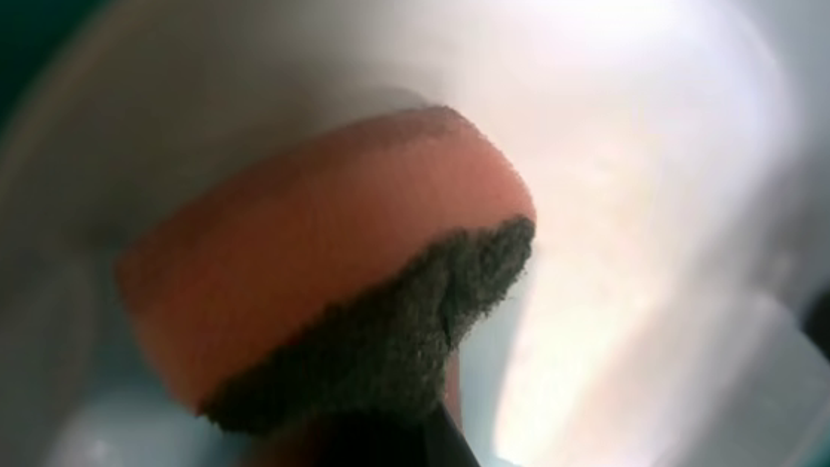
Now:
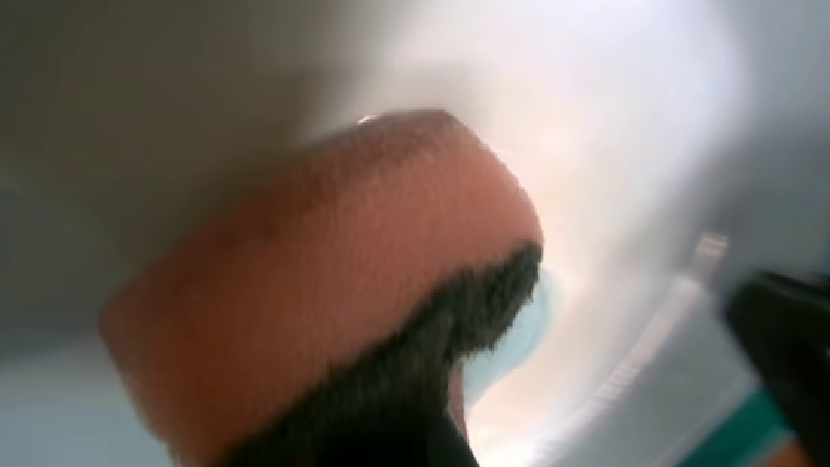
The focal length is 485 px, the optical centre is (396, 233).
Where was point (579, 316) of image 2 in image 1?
[663, 331]
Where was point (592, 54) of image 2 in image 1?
[662, 82]
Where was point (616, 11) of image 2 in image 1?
[679, 46]
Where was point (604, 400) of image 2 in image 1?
[694, 428]
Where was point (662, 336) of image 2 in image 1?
[747, 357]
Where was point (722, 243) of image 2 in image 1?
[795, 259]
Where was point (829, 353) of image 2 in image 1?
out of view
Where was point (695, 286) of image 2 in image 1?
[773, 303]
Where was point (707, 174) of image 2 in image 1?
[773, 190]
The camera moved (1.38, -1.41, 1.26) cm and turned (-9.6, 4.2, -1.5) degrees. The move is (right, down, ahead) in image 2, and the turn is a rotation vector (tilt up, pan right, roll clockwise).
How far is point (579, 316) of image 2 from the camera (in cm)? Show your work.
Same point in image 1: (663, 331)
Lens distortion: small
Corrected for the turn = (663, 331) rotated by (9.6, -4.2, 1.5) degrees = (612, 253)
Shift in y = 253 - 316 = -63 px
Pixels from centre = 253 - 233 = 20 px
Depth = (focal length · move down - pixels from centre · move ahead) / shift = (485 · (-1.41) - 20 · 1.26) / (-63) = (-683.85 - 25.2) / (-63) = -709.05 / (-63) = 11.3 cm
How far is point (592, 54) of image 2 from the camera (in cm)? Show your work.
Same point in image 1: (662, 82)
Lens distortion: small
Corrected for the turn = (662, 82) rotated by (9.6, -4.2, 1.5) degrees = (638, 2)
Shift in y = 2 - 54 = -52 px
Pixels from centre = 2 - 233 = -231 px
Depth = (focal length · move down - pixels from centre · move ahead) / shift = (485 · (-1.41) - (-231) · 1.26) / (-52) = (-683.85 - (-291.06)) / (-52) = -392.79 / (-52) = 7.6 cm
